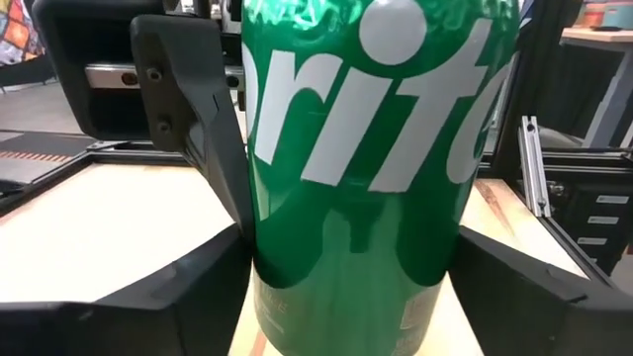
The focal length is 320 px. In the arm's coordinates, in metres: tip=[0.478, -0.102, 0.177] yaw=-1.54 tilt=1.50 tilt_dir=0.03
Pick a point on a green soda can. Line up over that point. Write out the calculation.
Green soda can: pixel (377, 73)
Where the gripper would land: below the picture
Gap right in the picture ≈ 0.000 m
Gap up in the picture ≈ -0.028 m (measured in the arm's xy plane; from this camera angle, the point appears above the landing spot)
Picture right, in the arm's axes = (cos(yaw), sin(yaw)) = (cos(-1.54), sin(-1.54)) = (0.031, -1.000)
Picture up, in the arm's axes = (-sin(yaw), cos(yaw)) = (1.000, 0.031)
Move = gap right × picture right + gap up × picture up = 0.000 × (0.031, -1.000) + (-0.028) × (1.000, 0.031) = (-0.028, -0.001) m
Target = tip + move = (0.478, -0.102) + (-0.028, -0.001) = (0.450, -0.103) m
Distance to move = √((-0.028)² + (-0.001)²) = 0.028 m
Lined up before moving (within 0.02 m)? 0.028 ≥ 0.02, so no
